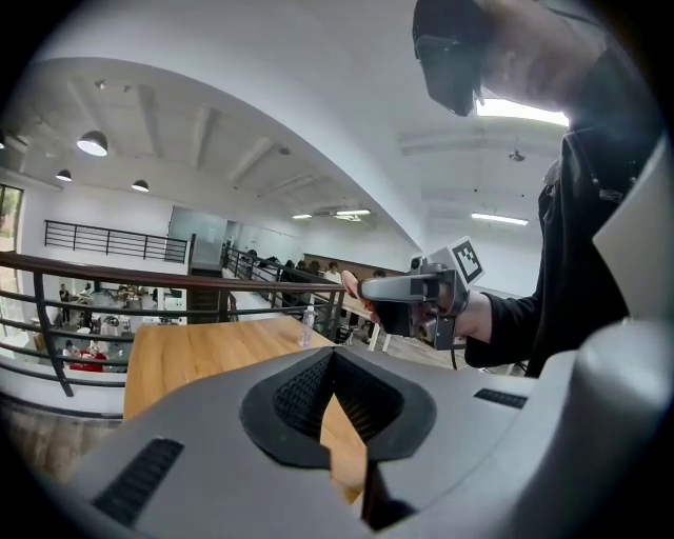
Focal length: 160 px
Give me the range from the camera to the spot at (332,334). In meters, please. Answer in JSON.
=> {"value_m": 1.79}
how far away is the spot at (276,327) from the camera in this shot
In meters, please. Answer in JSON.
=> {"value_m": 0.90}
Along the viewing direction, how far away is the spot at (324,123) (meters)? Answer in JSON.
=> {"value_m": 1.02}
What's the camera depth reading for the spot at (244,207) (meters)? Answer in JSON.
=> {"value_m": 5.04}
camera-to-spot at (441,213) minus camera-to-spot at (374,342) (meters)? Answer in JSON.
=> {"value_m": 1.85}
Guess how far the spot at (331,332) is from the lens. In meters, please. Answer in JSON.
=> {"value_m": 1.78}
